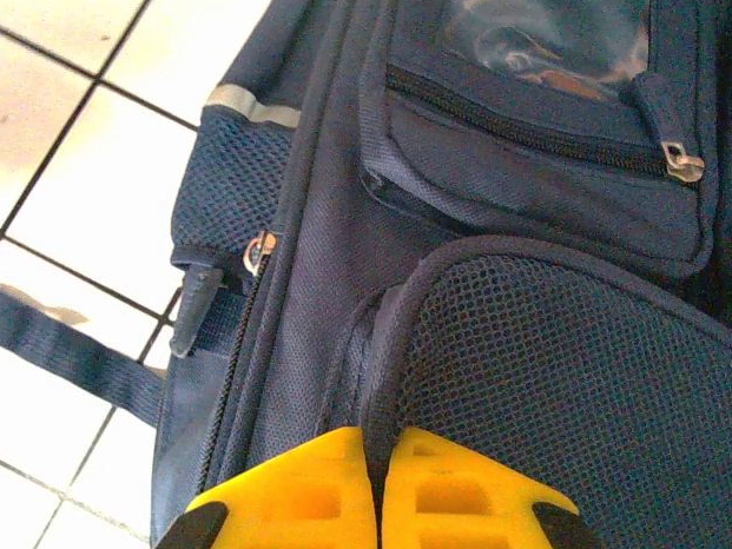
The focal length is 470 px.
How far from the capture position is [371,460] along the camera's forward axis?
75 mm

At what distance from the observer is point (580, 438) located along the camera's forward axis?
11.1cm

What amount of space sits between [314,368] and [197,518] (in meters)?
0.056

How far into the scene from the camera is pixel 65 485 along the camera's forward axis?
9.15 inches

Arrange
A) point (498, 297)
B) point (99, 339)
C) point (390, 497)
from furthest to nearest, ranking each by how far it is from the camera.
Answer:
point (99, 339) → point (498, 297) → point (390, 497)

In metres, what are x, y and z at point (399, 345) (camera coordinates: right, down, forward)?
(0.006, 0.013, 0.086)

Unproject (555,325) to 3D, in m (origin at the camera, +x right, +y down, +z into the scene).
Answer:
(0.046, 0.012, 0.112)

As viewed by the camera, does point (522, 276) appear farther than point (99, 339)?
No

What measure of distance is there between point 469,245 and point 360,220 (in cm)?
4.2

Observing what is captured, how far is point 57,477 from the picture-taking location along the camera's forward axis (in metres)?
0.233

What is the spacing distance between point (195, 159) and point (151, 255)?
7.5cm

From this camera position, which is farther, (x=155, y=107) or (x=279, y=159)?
(x=155, y=107)

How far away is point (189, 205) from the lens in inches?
7.64

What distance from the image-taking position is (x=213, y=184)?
19.3 centimetres

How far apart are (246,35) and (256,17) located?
0.042ft

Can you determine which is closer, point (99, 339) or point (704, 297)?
point (704, 297)

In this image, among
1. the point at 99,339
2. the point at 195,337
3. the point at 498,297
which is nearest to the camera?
the point at 498,297

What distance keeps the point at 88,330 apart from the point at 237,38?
0.181 metres

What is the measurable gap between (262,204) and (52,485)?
7.31 inches

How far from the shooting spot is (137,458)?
0.772 feet

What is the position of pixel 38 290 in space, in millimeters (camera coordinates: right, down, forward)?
(-174, 8, 244)

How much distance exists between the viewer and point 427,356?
0.095 meters

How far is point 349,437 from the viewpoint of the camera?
3.27 inches
